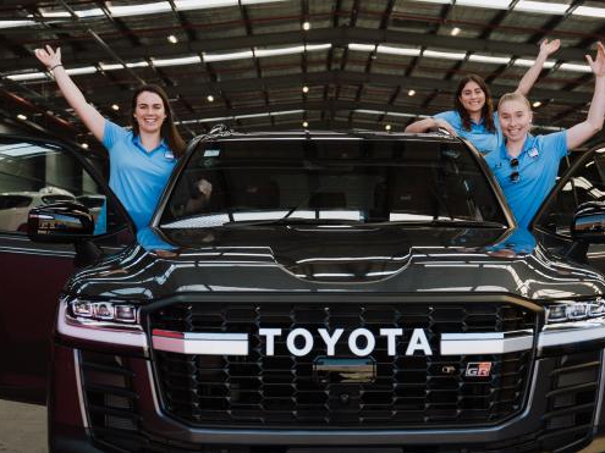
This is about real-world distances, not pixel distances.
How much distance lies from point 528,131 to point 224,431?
8.28 ft

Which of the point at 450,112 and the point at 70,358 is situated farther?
the point at 450,112

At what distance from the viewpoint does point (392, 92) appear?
26572mm

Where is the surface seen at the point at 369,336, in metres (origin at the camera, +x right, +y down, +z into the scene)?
(0.17, 0.28, 2.00)

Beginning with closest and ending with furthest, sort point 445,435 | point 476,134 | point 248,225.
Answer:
point 445,435, point 248,225, point 476,134

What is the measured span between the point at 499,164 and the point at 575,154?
3.26 ft

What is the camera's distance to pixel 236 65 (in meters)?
22.3

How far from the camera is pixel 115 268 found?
91.7 inches

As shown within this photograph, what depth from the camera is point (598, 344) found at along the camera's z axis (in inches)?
84.6

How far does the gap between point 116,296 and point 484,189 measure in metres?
1.60

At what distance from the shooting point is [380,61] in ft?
73.8

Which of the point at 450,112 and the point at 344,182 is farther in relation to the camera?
the point at 450,112

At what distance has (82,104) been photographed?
4.07m

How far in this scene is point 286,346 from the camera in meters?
2.01

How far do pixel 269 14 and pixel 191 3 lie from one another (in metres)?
2.66

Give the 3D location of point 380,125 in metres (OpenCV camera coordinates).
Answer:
(3.12, -4.04, 31.78)

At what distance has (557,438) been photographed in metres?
2.07

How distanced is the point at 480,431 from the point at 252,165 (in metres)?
1.54

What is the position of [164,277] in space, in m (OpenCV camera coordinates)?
(-0.37, 0.14, 2.14)

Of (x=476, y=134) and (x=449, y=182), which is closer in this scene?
(x=449, y=182)

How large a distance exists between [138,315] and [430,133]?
1.83m

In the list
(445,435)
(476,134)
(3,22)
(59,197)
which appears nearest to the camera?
(445,435)

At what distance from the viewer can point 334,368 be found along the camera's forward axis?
79.2 inches
